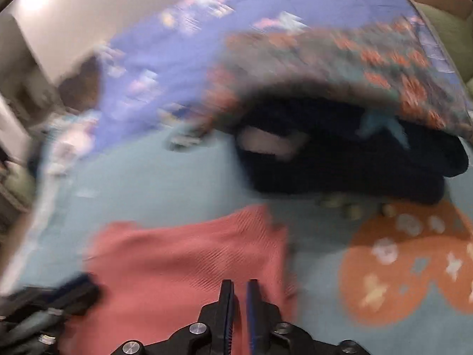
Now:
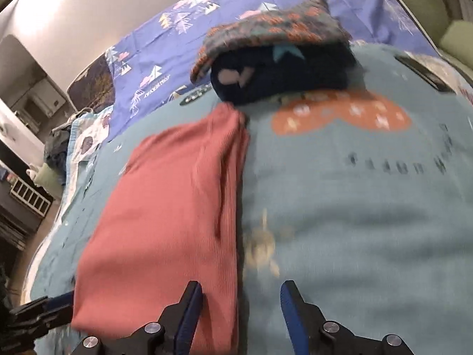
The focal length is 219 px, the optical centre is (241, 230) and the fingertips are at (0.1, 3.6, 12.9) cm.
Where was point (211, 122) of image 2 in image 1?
[236, 242]
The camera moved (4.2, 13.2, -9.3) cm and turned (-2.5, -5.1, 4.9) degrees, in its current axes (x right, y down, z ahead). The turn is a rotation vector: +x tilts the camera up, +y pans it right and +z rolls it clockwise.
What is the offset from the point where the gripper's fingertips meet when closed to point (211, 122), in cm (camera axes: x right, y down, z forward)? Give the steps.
In image 1: (236, 242)
Lens distortion: too large to triangulate
Depth by eye ≈ 23.1 cm
Right of the camera ≈ -3.5 cm
Down from the camera ≈ -12.6 cm
Offset = (right, down, depth) - fingertips = (-3.5, -12.6, 23.1) - (0.1, 3.6, 12.9) = (-3.6, -16.2, 10.2) cm
Is that point where the fingertips would close? no
